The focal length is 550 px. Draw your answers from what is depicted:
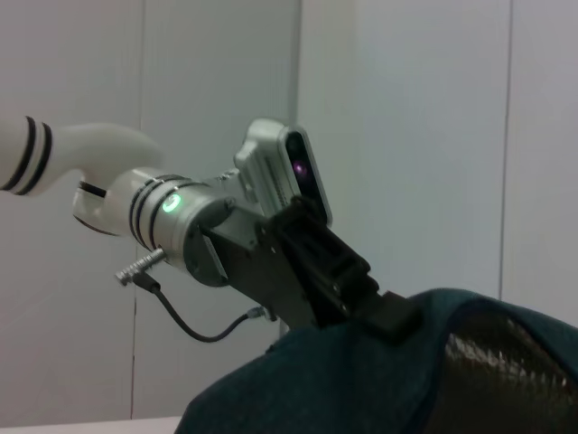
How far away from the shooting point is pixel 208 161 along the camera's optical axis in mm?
1216

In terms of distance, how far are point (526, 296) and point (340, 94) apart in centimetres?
57.4

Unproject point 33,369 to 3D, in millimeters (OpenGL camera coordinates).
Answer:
(-547, -315, -1156)

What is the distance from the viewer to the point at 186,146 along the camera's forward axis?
1201 mm

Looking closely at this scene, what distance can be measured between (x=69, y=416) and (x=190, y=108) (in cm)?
71.6

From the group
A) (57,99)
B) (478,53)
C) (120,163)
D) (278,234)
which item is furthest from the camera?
(57,99)

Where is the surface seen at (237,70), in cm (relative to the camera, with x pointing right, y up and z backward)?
(-12.8, 33.3, -122.5)

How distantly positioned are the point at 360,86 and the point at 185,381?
764mm

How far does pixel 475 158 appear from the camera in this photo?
0.627 meters

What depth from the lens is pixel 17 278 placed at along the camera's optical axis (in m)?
1.129

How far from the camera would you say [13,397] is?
114.8 centimetres

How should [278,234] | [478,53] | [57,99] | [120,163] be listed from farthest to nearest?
1. [57,99]
2. [478,53]
3. [120,163]
4. [278,234]

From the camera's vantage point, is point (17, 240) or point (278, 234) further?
point (17, 240)

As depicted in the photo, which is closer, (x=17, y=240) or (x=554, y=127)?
(x=554, y=127)

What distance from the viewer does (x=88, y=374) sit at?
1192 millimetres

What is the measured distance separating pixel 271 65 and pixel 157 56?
0.821ft

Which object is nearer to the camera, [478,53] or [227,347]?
[478,53]

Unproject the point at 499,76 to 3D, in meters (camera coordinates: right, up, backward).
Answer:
(0.221, 0.154, -0.596)

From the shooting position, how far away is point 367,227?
2.871 ft

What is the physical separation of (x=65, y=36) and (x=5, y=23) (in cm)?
11.1

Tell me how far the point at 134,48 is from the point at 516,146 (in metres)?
0.861

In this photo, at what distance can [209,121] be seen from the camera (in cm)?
121.2

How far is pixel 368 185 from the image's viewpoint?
883mm
